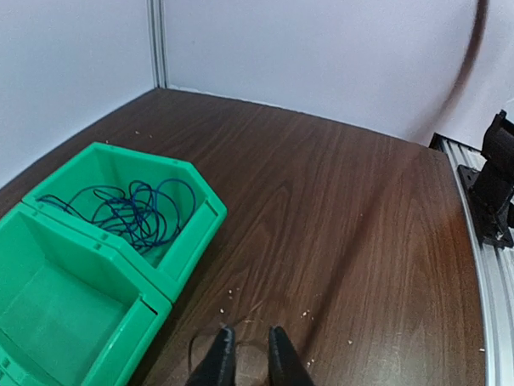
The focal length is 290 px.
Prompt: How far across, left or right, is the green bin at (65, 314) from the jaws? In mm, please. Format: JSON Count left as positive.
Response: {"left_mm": 178}

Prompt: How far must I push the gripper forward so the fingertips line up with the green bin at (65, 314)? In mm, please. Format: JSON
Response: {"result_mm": 84}

